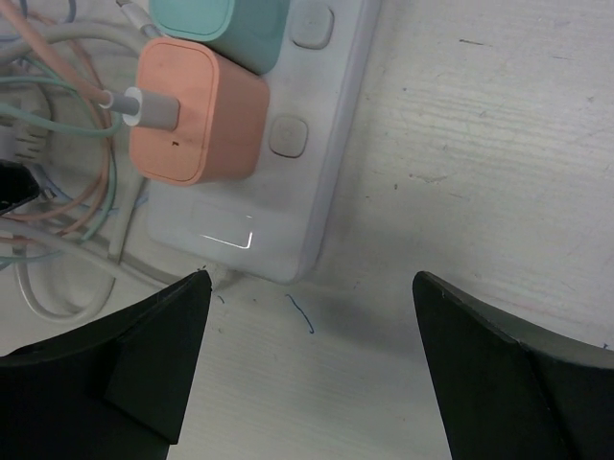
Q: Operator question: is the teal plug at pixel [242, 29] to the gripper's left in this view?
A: yep
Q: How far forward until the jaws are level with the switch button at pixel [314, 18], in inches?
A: 2.9
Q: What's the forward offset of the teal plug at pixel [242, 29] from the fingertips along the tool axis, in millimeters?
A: 43
